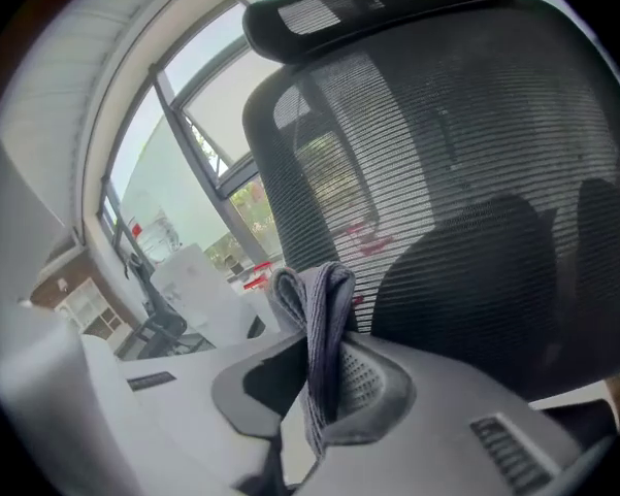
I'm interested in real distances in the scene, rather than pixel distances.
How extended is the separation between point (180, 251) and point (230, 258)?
48.0cm

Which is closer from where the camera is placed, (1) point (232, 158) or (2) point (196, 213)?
(1) point (232, 158)

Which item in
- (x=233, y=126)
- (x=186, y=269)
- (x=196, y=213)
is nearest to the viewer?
(x=186, y=269)

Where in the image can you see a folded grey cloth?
[317, 307]

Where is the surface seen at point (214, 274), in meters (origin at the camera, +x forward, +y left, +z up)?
(0.938, 0.628, -0.172)

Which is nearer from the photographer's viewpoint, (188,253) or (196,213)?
(188,253)

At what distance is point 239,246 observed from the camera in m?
1.348

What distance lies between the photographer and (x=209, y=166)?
1013 mm

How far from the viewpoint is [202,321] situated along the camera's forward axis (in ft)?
2.665

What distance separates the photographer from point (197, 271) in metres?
0.840

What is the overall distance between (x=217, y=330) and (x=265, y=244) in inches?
30.03

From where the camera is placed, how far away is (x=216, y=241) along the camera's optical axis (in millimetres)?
1357

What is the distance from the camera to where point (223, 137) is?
0.991 metres

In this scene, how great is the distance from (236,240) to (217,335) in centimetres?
70.5

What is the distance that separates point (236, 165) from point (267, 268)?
2.343 feet

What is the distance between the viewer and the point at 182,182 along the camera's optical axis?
3.622 ft

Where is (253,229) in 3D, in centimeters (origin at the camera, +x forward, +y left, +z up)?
(126.3, 46.9, 15.4)

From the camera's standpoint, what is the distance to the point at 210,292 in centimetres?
88.2
